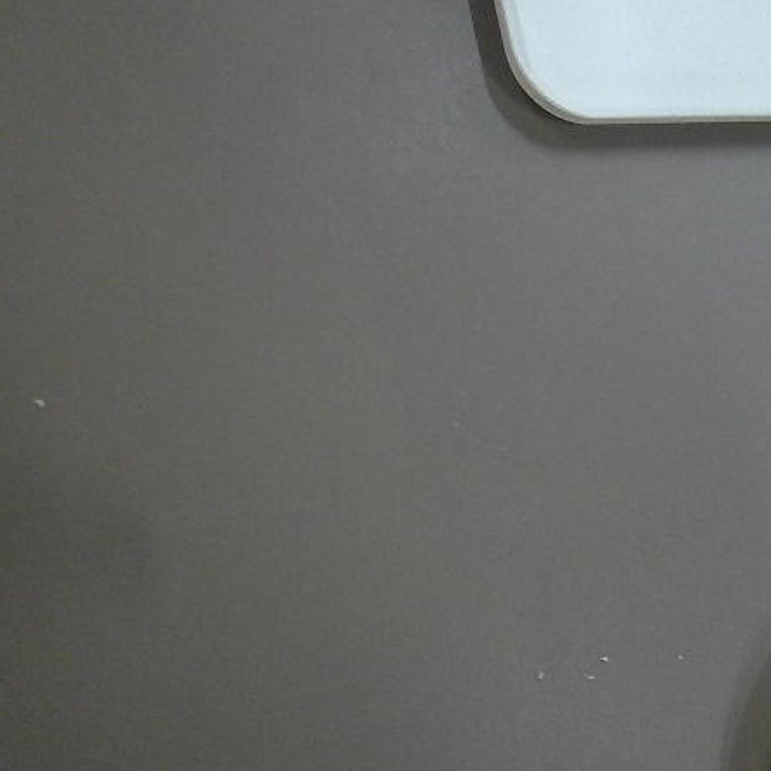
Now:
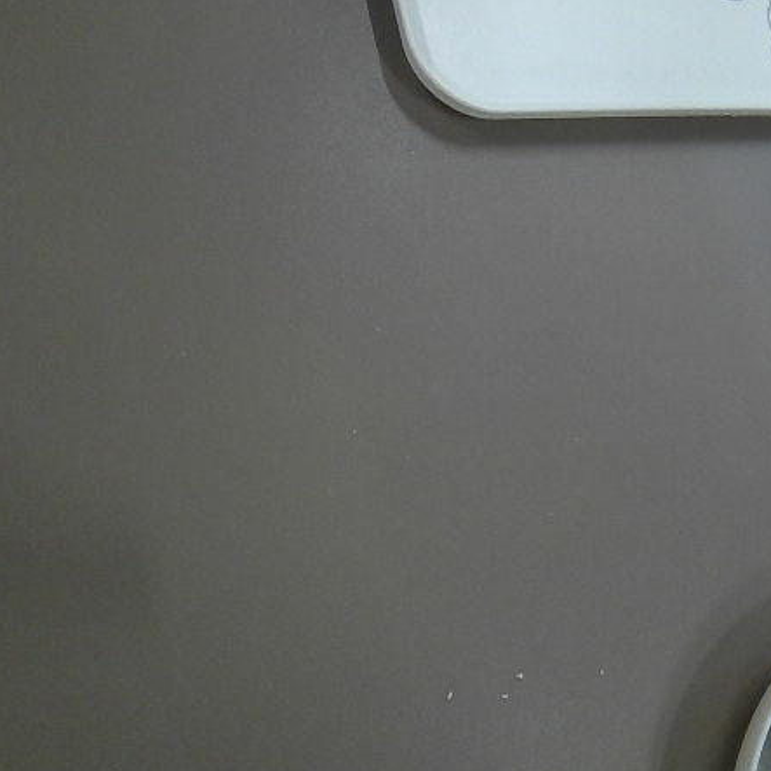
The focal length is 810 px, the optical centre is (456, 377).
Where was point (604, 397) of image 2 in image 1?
[687, 395]
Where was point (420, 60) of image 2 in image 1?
[519, 62]
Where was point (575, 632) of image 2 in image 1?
[657, 618]
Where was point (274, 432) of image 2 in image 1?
[384, 422]
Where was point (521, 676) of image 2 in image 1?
[607, 657]
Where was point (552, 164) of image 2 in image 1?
[640, 167]
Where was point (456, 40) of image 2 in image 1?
[552, 45]
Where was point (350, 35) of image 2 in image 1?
[454, 40]
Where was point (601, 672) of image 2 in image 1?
[680, 656]
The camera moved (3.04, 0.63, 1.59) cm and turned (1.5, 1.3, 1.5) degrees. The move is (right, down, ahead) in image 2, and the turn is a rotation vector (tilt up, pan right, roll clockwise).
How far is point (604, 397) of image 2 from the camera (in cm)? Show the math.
Same point in image 1: (687, 395)
Lens distortion: small
With the camera's turn undone = (687, 395) rotated by (-1.5, -1.3, -1.5) degrees = (668, 410)
Shift in x = 668 - 604 = 64 px
Pixels from centre = 668 - 456 = 212 px
Depth = (focal length · move right - pixels from centre · move ahead) / shift = (810 · 3.04 - 212 · 1.59) / 64 = (2462.4 - 337.08) / 64 = 2125.32 / 64 = 33.2 cm
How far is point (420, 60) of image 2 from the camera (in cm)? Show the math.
Same point in image 1: (519, 62)
Lens distortion: small
With the camera's turn undone = (519, 62) rotated by (-1.5, -1.3, -1.5) degrees = (492, 85)
Shift in x = 492 - 420 = 72 px
Pixels from centre = 492 - 456 = 36 px
Depth = (focal length · move right - pixels from centre · move ahead) / shift = (810 · 3.04 - 36 · 1.59) / 72 = (2462.4 - 57.24) / 72 = 2405.16 / 72 = 33.4 cm
